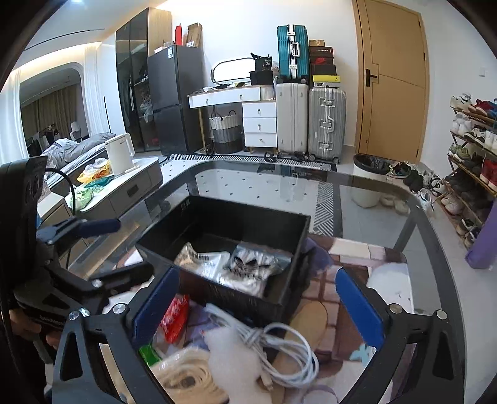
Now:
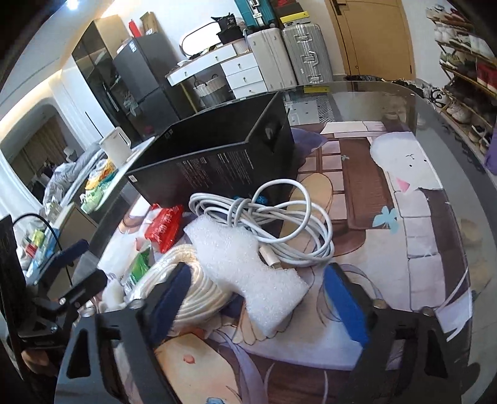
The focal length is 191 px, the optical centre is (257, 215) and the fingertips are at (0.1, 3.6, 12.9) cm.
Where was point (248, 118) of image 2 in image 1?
[269, 228]
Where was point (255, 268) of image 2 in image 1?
[255, 389]
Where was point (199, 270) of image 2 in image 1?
[211, 376]
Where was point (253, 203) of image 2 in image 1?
[264, 334]
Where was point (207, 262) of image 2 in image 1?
[217, 375]
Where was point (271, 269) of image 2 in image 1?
[267, 391]
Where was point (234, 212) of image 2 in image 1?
[249, 341]
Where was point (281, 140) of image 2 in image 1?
[301, 274]
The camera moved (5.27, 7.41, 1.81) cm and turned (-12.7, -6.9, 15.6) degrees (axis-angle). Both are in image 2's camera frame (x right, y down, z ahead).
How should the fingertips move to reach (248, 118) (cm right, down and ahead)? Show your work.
Same point in image 1: (269, 228)
Lens distortion: too large to triangulate
Estimated depth: about 21.6 cm
Right of the camera: about -1.1 cm
Down from the camera: about -12.0 cm
Offset = (right, down, depth) - fingertips = (-1.1, -12.0, 21.6) - (0.1, 3.6, 12.9) = (-1.2, -15.6, 8.7) cm
Is that point where the fingertips would close? no
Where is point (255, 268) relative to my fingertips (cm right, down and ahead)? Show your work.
Same point in image 1: (255, 389)
Lens distortion: too large to triangulate
Estimated depth: about 11.1 cm
Right of the camera = (x - centre x) * depth / focal length = (255 - 257) * 11.1 / 191 = -0.1 cm
Down from the camera = (y - centre y) * depth / focal length = (268 - 215) * 11.1 / 191 = 3.1 cm
Offset = (right, down, depth) - fingertips = (-0.1, 3.1, 11.1) - (0.1, 3.6, 12.9) = (-0.2, -0.5, -1.8) cm
Is that point where the fingertips would close? yes
